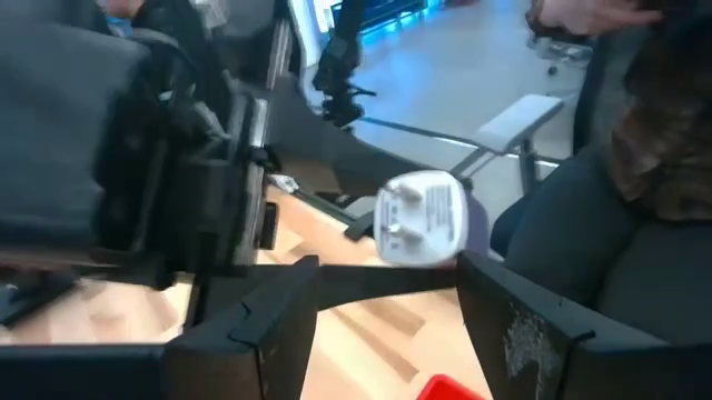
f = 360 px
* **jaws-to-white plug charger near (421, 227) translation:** 0.9 centimeters to the right, 1.1 centimeters up, 0.6 centimeters forward
